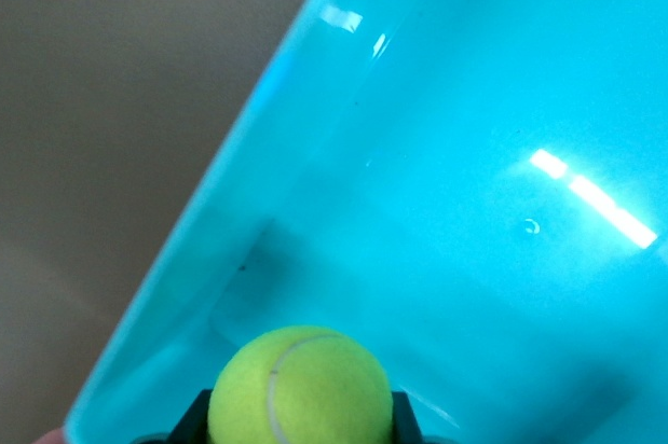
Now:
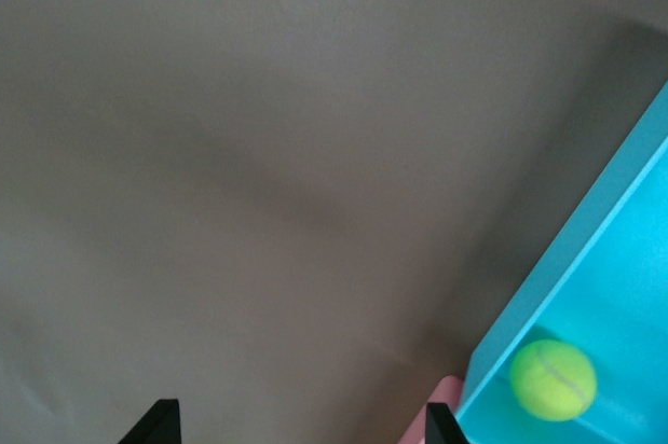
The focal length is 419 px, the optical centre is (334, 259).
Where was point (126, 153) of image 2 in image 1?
out of view
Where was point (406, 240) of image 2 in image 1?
[70, 97]
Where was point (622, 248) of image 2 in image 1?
[426, 164]
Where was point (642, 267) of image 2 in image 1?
[453, 204]
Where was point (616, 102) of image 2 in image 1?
out of view
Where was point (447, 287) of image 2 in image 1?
[140, 200]
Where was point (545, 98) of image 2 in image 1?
out of view
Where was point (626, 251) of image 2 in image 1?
[432, 171]
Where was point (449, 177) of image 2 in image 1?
out of view
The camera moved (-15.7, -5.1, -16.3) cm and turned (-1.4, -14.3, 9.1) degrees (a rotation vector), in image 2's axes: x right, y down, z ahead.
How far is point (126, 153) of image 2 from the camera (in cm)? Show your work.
Match in image 1: out of view, so can't triangulate
Depth ≈ 45.0 cm
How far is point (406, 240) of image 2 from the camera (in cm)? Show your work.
Match in image 1: (70, 97)
Lens distortion: small
With the camera's turn undone = (70, 97) rotated by (1.4, 14.3, -9.1) degrees = (177, 136)
Parallax in x = 177 - 406 = -229 px
Pixels from centre = 177 - 334 = -157 px
Depth = (focal length × move right - pixels from centre × move ahead) / parallax = (419 × (-15.7) - (-157) × (-16.3)) / (-229) = (-6578.3 - 2559.1) / (-229) = -9137.4 / (-229) = 39.9 cm
